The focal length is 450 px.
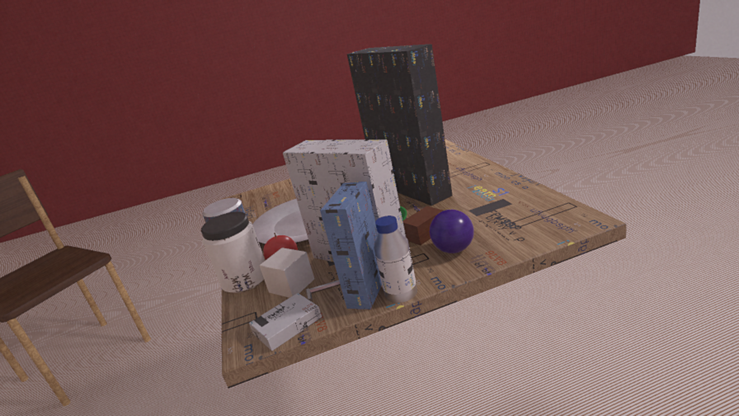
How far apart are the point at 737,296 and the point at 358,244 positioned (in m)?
1.675

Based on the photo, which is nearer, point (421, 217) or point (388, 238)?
point (388, 238)

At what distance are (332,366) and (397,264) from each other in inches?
47.37

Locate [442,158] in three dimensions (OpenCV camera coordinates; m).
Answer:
(0.146, -0.100, 0.900)

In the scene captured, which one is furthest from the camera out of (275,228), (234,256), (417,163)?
(275,228)

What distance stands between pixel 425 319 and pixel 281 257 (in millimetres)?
1219

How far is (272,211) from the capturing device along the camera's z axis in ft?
3.372

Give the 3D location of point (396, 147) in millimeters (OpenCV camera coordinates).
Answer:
(56, -127, 944)

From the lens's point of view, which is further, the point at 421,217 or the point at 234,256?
the point at 421,217

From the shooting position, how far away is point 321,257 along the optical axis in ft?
2.653

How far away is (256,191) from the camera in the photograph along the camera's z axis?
122.0 centimetres

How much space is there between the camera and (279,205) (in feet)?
3.437

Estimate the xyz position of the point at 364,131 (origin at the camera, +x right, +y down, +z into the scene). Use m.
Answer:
(-0.010, -0.175, 1.032)

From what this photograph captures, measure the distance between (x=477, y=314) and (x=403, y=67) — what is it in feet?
4.089

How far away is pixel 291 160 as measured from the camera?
0.734 meters

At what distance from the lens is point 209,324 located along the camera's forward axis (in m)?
2.106

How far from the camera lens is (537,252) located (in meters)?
0.696

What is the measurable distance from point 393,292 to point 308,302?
0.128m

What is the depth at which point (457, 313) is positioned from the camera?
1.827m

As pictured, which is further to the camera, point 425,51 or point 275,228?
point 275,228

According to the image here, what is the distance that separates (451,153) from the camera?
1179mm

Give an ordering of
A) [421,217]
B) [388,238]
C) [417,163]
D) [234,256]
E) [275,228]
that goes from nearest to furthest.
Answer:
[388,238] → [234,256] → [421,217] → [417,163] → [275,228]

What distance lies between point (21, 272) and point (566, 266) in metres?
2.353
